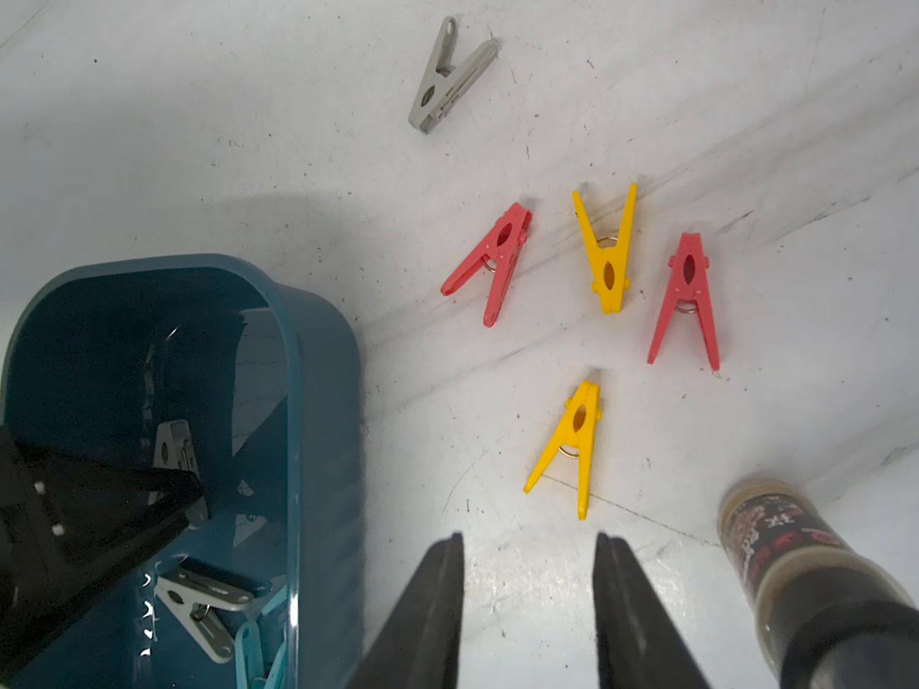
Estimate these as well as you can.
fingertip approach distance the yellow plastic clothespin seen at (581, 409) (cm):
11.1
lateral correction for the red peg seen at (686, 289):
right
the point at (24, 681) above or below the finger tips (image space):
below
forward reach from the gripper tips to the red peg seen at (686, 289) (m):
0.124
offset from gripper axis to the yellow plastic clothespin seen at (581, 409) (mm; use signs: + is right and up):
[+21, -54]
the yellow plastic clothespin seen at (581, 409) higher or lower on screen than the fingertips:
higher
